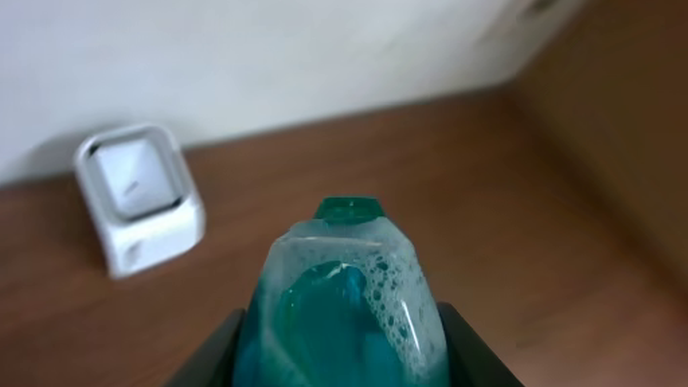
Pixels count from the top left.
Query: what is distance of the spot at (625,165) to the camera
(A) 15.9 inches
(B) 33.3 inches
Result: (B) 33.3 inches
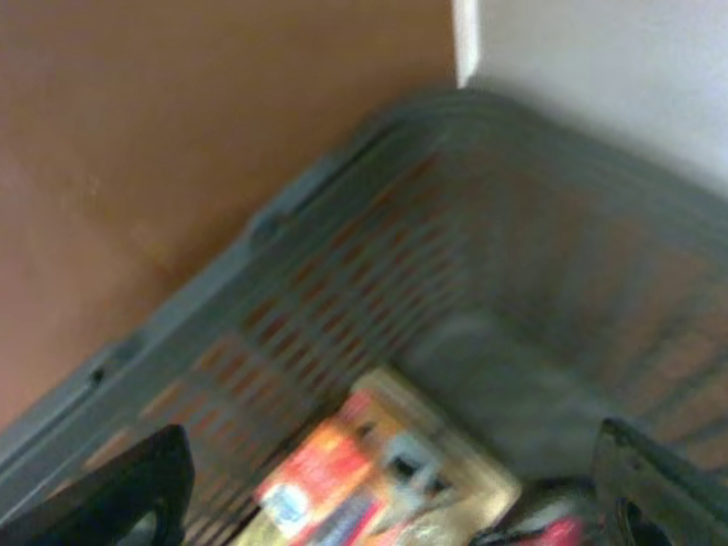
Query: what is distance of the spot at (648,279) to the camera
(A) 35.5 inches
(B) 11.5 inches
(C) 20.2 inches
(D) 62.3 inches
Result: (B) 11.5 inches
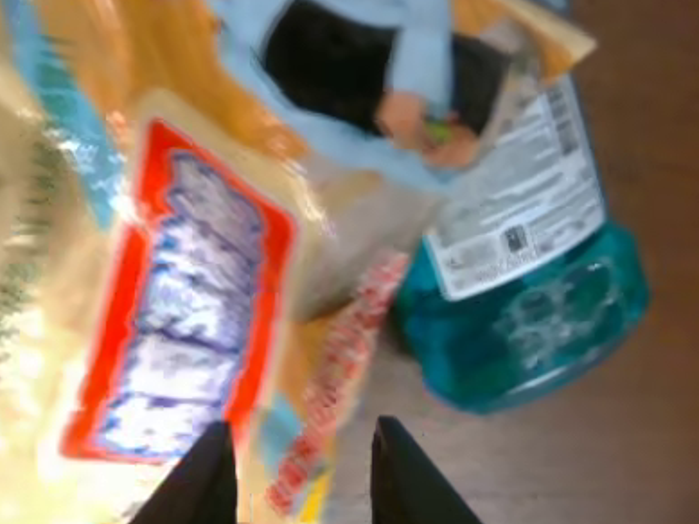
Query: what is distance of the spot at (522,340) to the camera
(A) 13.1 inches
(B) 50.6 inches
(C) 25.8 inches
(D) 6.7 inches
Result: (D) 6.7 inches
